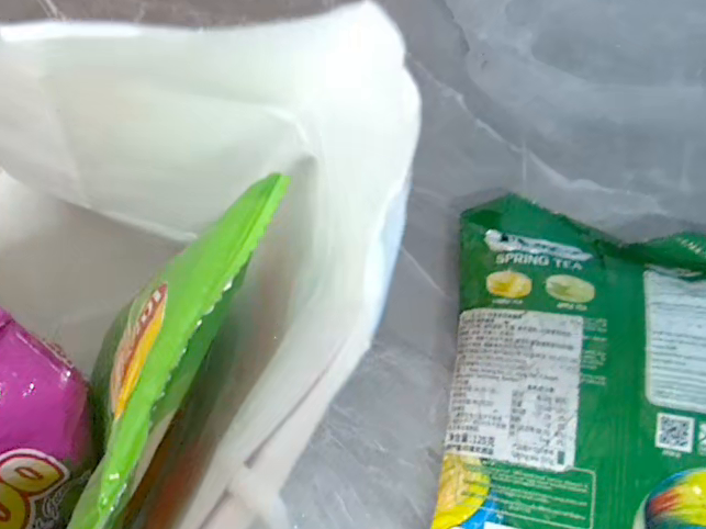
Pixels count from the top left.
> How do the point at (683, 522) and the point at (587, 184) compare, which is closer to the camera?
the point at (683, 522)
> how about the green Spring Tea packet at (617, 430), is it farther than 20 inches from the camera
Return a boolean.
false
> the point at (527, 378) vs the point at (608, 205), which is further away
the point at (608, 205)
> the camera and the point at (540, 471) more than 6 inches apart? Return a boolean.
true
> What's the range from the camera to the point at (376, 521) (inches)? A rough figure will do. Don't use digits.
thirteen inches
